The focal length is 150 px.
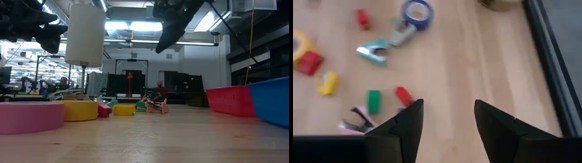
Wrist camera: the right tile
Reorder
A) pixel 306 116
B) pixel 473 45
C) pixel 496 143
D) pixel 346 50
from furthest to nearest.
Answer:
pixel 473 45 → pixel 346 50 → pixel 306 116 → pixel 496 143

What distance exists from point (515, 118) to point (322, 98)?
0.28 m

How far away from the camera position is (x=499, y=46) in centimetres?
34.0

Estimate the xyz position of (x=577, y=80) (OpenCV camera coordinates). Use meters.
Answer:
(0.342, 0.000, 0.355)

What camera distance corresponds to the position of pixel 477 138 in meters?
0.27

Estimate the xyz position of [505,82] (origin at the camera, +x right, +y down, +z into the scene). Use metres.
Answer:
(0.149, 0.002, 0.317)

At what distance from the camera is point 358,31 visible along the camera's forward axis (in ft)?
0.93

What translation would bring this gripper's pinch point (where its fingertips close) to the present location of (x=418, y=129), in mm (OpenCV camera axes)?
(-21, 11, -20)

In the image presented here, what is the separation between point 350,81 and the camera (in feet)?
0.84

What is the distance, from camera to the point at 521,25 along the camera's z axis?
0.37 meters

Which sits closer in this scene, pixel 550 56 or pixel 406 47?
pixel 406 47

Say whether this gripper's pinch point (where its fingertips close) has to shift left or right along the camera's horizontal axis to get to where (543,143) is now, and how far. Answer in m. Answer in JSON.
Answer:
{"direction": "right", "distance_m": 0.025}

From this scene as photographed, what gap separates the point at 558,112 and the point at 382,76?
14.82 inches

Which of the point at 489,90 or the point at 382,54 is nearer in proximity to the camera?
the point at 382,54

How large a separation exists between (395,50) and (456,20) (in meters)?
0.15

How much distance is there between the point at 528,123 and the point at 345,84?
0.36m

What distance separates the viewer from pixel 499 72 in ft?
1.05

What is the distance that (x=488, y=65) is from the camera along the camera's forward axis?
320mm

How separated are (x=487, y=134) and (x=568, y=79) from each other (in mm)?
384

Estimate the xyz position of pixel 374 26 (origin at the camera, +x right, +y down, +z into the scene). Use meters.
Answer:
(-0.125, -0.109, 0.291)

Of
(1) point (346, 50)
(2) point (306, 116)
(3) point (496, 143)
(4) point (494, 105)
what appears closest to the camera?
(3) point (496, 143)

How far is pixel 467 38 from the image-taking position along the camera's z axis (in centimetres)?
32.8

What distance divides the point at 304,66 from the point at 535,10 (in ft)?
1.68

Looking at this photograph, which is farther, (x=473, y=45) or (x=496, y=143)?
(x=473, y=45)

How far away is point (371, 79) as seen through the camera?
26.3cm

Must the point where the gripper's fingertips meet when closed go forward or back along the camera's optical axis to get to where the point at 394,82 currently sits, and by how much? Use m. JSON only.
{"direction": "forward", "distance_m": 0.161}

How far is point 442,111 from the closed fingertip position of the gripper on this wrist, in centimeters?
16.8
